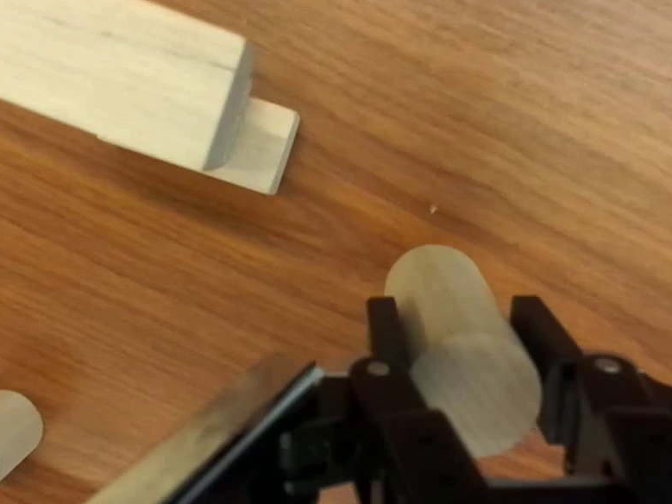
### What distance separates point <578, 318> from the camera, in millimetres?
239 mm

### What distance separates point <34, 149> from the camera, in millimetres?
244 mm

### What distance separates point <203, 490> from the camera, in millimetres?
91 mm

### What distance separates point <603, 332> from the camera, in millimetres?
239 mm

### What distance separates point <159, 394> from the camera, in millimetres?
258 mm

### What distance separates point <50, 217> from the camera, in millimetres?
249 mm

